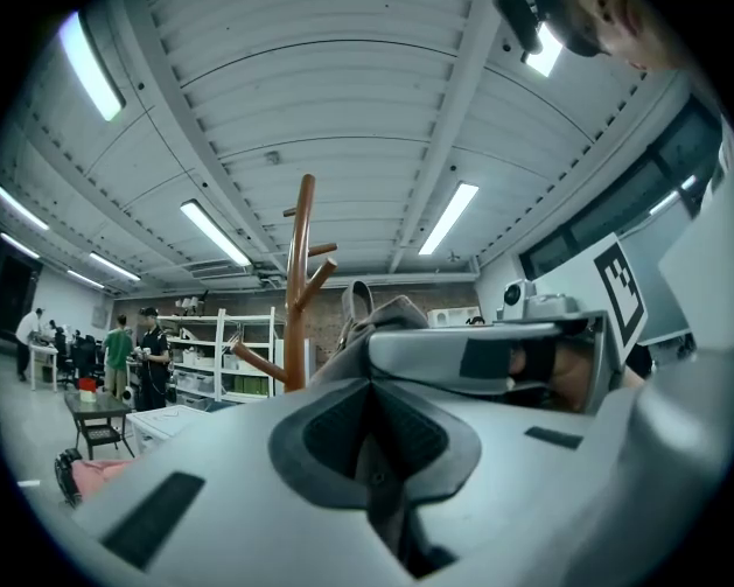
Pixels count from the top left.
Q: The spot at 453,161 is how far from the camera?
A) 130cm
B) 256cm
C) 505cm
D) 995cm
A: A
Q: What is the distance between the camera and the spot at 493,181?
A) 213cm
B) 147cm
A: B
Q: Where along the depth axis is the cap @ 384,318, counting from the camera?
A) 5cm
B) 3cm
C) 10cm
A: C
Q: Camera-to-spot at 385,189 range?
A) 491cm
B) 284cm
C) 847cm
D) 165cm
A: D
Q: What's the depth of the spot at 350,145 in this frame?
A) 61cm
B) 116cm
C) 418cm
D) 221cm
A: B
